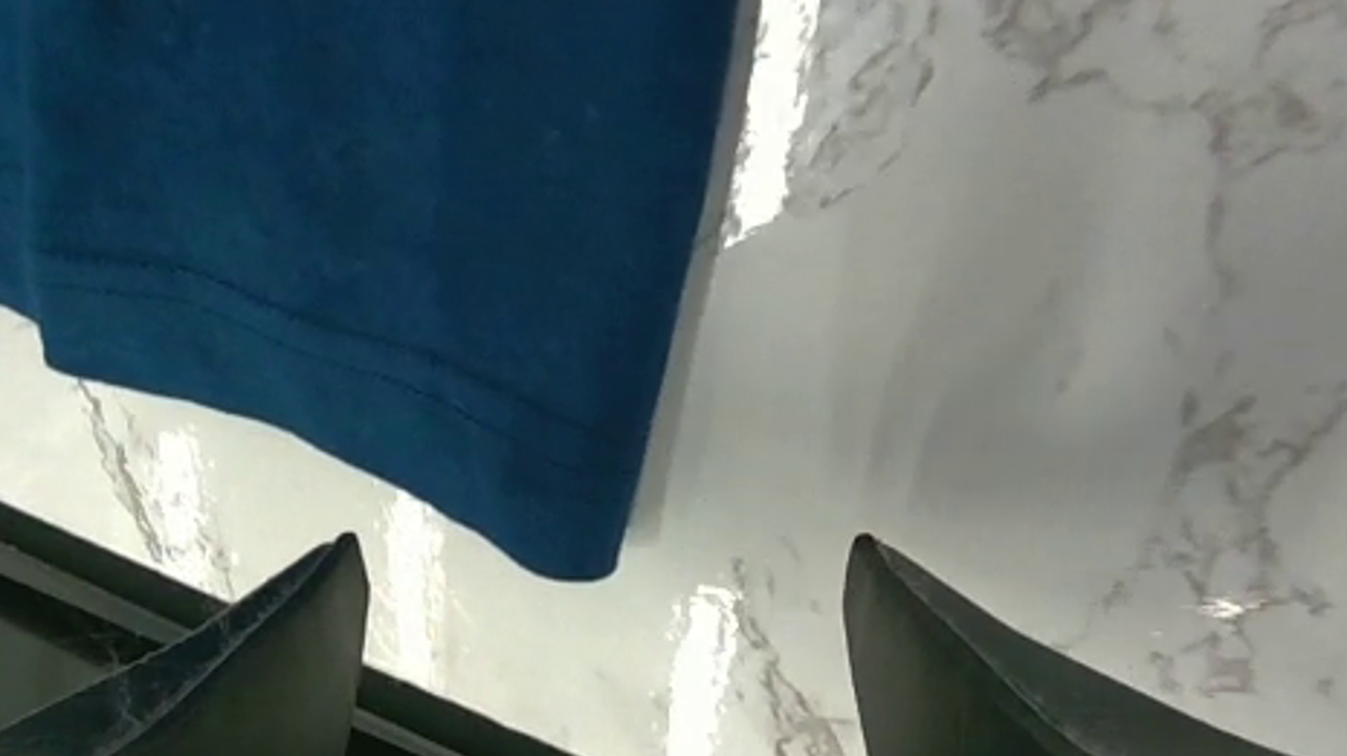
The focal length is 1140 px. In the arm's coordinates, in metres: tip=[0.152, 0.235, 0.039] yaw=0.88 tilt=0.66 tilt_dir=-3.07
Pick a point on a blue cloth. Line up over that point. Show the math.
Blue cloth: at (270, 47)
Going straight down, the gripper lands at: (691, 484)
Error right in the image ≈ -0.065 m
Error up in the image ≈ 0.062 m
Image right, in the arm's axes = (cos(yaw), sin(yaw)) = (cos(0.88), sin(0.88)) = (0.637, 0.771)
Image up, in the arm's axes = (-sin(yaw), cos(yaw)) = (-0.771, 0.637)
Move = error right * image right + error up * image up = -0.065 * (0.637, 0.771) + 0.062 * (-0.771, 0.637) = (-0.089, -0.011) m
Target = tip + move = (0.152, 0.235) + (-0.089, -0.011) = (0.063, 0.224) m
Distance to move = sqrt((-0.089)^2 + (-0.011)^2) = 0.090 m
Lined up before the move (within 0.02 m)? 0.090 >= 0.02, so no
